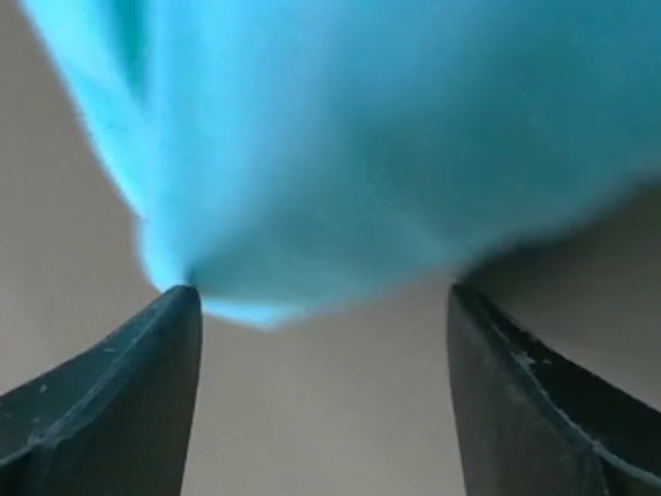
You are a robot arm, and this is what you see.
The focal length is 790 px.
[request] Which is more close to camera, the spot at (358, 318) or the spot at (565, 117)?
[reply] spot at (565, 117)
[request] Which is more close to camera, the spot at (209, 268) or the spot at (573, 416)?
[reply] spot at (573, 416)
[request] Which is more close to camera, the spot at (639, 454) or the spot at (290, 468)?
[reply] spot at (639, 454)
[request] Estimate the distance between the camera and the spot at (189, 322). Use centimeters. Number only.
[reply] 13.5
[request] Kindly provide the distance between the spot at (639, 454) and the spot at (573, 416). Use centimeters. Number only.
[reply] 1.2
[request] Measure the straight-line distance from the spot at (189, 322) to the spot at (290, 468). Use centimeters. Number only.
[reply] 8.9
